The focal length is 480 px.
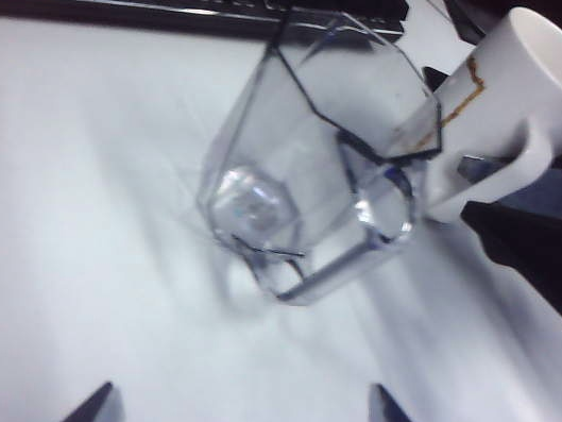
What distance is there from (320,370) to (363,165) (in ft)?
0.37

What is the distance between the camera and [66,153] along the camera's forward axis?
0.22m

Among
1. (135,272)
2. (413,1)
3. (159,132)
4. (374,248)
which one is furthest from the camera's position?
(413,1)

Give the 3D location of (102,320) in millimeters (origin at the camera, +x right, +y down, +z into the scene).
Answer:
(-70, 43, 193)

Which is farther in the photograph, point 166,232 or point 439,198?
point 439,198

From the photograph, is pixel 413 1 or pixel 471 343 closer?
pixel 471 343

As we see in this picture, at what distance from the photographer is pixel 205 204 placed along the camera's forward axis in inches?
9.64

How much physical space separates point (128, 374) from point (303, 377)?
7.8 cm

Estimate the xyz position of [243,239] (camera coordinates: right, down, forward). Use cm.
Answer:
(-1.8, 1.4, 23.8)

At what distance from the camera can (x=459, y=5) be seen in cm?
55.7

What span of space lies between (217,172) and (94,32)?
10.9 cm

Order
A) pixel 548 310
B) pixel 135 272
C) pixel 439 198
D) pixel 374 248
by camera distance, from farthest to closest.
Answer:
pixel 548 310
pixel 439 198
pixel 135 272
pixel 374 248

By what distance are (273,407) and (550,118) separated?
189 millimetres

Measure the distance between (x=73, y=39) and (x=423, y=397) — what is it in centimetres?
26.3

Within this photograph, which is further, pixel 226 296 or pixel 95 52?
pixel 95 52

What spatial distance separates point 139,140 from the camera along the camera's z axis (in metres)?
0.25

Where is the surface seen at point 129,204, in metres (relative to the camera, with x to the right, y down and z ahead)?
(-0.070, -0.003, 0.225)

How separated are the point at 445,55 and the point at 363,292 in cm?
33.0

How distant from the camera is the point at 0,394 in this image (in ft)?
0.54

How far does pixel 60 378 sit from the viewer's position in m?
0.18

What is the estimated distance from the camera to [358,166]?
16.3 cm

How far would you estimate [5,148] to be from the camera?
0.21 metres

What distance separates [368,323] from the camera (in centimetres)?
25.7
